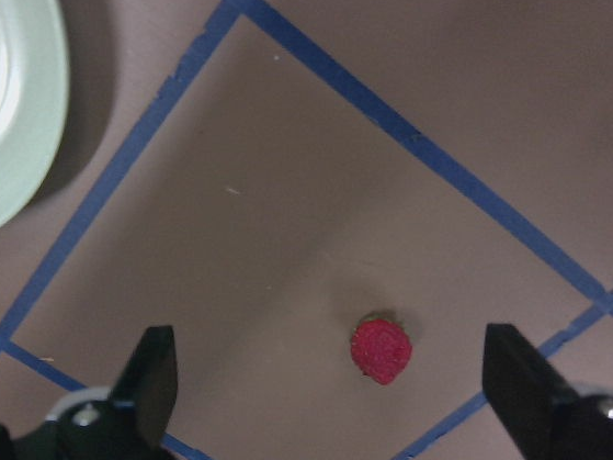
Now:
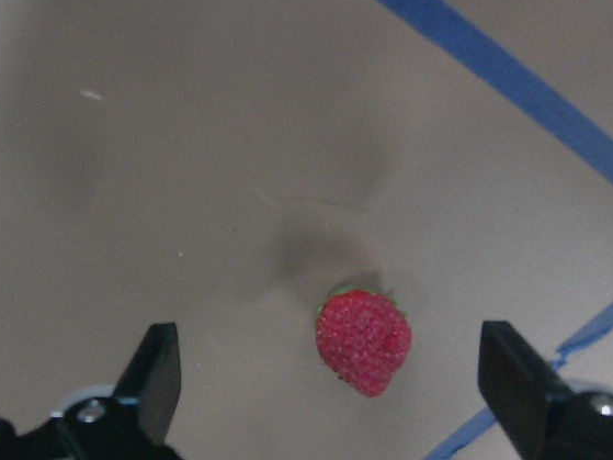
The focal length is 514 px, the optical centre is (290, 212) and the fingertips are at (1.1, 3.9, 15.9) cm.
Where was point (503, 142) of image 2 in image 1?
[478, 234]
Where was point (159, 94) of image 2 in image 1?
[271, 192]
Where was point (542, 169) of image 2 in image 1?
[502, 252]
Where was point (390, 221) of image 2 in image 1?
[404, 277]
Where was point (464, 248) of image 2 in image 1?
[451, 297]
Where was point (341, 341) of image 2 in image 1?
[367, 349]
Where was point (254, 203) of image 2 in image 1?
[320, 260]
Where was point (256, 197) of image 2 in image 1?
[321, 256]
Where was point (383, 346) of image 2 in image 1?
[393, 354]
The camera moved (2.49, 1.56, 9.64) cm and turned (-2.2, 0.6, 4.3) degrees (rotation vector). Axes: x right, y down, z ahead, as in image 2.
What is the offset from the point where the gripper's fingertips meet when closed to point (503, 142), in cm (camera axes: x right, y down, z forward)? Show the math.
Match in image 1: (478, 234)
Lens distortion: small
Corrected for the turn = (478, 234) rotated by (2.2, -0.6, -4.3) degrees = (472, 200)
Parallax in y = 200 − 142 = 58 px
Pixels from centre = 200 − 212 = -12 px
Depth = (focal length × move down − pixels from centre × move ahead) ÷ parallax = (514 × 1.56 − (-12) × 9.64) ÷ 58 = (801.84 − (-115.68)) ÷ 58 = 917.52 ÷ 58 = 15.8 cm
Right of the camera = (x − centre x) × depth ÷ focal length = (503 − 290) × 15.8 ÷ 514 = 6.5 cm
Down from the camera = (y − centre y) × depth ÷ focal length = (142 − 212) × 15.8 ÷ 514 = -2.2 cm
Offset = (right, down, depth) − fingertips = (6.5, -2.2, 15.8) − (1.1, 3.9, 15.9) = (5.4, -6.1, -0.1) cm
Would the fingertips close on that exact spot? no
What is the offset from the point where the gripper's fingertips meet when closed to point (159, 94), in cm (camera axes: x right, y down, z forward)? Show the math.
Match in image 1: (271, 192)
Lens distortion: small
Corrected for the turn = (271, 192) rotated by (2.2, -0.6, -4.3) degrees = (263, 174)
Parallax in x = 263 − 159 = 104 px
Pixels from centre = 263 − 290 = -27 px
Depth = (focal length × move right − pixels from centre × move ahead) ÷ parallax = (514 × 2.49 − (-27) × 9.64) ÷ 104 = (1279.86 − (-260.28)) ÷ 104 = 1540.14 ÷ 104 = 14.8 cm
Right of the camera = (x − centre x) × depth ÷ focal length = (159 − 290) × 14.8 ÷ 514 = -3.8 cm
Down from the camera = (y − centre y) × depth ÷ focal length = (94 − 212) × 14.8 ÷ 514 = -3.4 cm
Offset = (right, down, depth) − fingertips = (-3.8, -3.4, 14.8) − (1.1, 3.9, 15.9) = (-4.9, -7.3, -1.1) cm
Would the fingertips close on that exact spot? no
